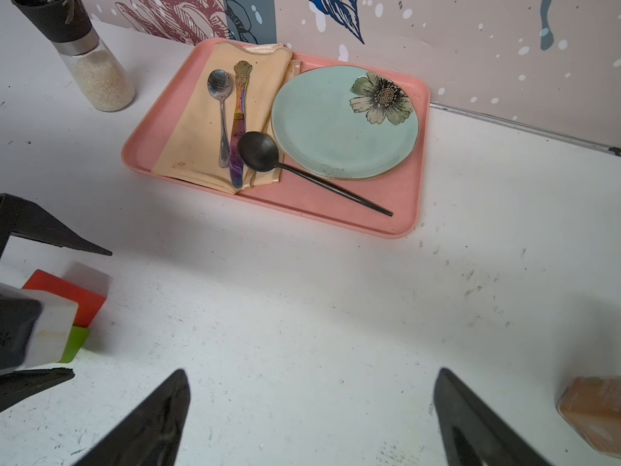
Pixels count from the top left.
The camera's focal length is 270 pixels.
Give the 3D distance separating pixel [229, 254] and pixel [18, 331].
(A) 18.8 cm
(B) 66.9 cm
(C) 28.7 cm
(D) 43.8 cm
A
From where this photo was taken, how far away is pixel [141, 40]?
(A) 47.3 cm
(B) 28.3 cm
A
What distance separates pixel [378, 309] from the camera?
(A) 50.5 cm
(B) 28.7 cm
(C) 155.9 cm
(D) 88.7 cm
B
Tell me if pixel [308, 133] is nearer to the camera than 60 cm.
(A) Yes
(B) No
A
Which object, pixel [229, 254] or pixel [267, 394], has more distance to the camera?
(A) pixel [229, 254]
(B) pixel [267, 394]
A
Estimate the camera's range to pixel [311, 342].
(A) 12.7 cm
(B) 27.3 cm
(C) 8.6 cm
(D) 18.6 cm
B
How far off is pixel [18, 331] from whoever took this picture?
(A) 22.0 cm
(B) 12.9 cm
B
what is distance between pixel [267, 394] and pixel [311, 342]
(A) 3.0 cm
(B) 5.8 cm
B
